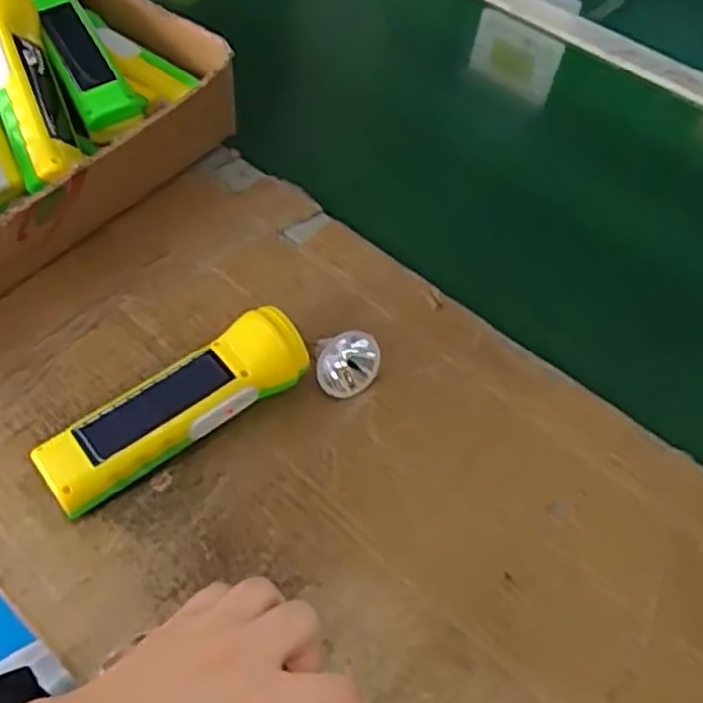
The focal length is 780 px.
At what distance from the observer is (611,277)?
1.089 m

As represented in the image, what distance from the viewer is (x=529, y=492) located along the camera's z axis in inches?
18.89

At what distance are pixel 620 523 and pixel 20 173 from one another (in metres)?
0.440

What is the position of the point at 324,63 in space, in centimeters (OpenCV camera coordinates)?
(-3.8, -39.3, 103.6)

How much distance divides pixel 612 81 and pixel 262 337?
710 millimetres

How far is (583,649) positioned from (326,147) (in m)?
0.834

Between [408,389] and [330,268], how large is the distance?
11.4 centimetres

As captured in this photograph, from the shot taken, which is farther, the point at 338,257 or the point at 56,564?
the point at 338,257

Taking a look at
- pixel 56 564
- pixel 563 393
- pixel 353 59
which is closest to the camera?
pixel 56 564

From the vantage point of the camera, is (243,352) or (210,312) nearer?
(243,352)

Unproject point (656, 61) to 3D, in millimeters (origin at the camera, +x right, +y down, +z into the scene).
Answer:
(307, -293, 784)

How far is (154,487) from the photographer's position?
1.460ft

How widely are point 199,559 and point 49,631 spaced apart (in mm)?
82

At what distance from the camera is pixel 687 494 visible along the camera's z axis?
48.3 centimetres

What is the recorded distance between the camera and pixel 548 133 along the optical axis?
3.428 ft

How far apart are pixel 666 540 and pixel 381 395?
0.185 metres

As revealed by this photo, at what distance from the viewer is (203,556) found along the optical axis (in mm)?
425

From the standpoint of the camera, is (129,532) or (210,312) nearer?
(129,532)

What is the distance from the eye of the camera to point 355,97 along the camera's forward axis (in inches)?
42.28

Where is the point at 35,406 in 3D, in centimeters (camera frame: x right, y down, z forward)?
(-19.4, 3.4, 46.7)

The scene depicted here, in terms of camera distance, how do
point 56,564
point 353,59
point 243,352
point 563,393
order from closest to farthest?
point 56,564
point 243,352
point 563,393
point 353,59

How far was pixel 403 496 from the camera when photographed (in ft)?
1.535

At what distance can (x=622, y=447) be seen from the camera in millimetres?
501
